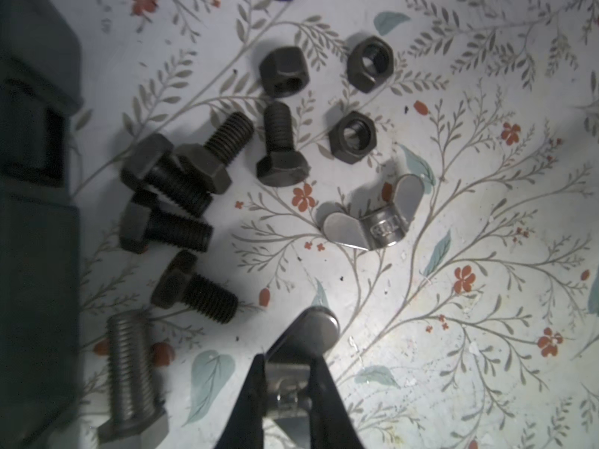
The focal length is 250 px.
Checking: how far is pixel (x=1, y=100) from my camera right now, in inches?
2.6
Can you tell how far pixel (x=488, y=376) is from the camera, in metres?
0.157
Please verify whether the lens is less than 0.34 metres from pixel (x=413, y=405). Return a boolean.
True
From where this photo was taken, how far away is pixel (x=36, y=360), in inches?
3.1
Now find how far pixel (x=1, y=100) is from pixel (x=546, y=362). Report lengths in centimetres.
28.4
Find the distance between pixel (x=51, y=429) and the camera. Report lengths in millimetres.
85
